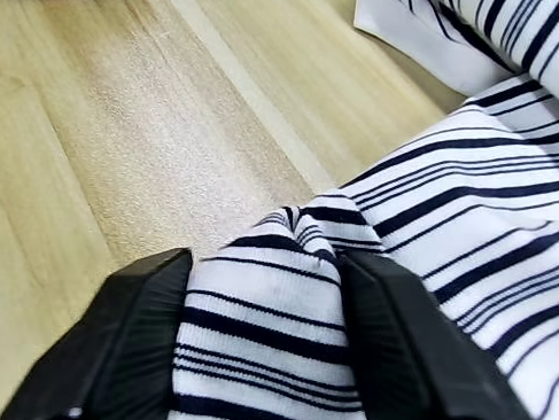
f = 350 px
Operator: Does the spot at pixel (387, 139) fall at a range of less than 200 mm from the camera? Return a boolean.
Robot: True
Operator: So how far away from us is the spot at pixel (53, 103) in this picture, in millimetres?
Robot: 131
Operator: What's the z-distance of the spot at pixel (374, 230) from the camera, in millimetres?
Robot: 98
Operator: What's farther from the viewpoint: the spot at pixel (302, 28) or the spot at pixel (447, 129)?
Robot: spot at pixel (302, 28)
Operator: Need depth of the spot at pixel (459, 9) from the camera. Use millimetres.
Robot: 141
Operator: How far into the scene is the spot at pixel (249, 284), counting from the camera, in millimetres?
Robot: 86
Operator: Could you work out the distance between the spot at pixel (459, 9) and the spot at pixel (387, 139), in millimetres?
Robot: 61
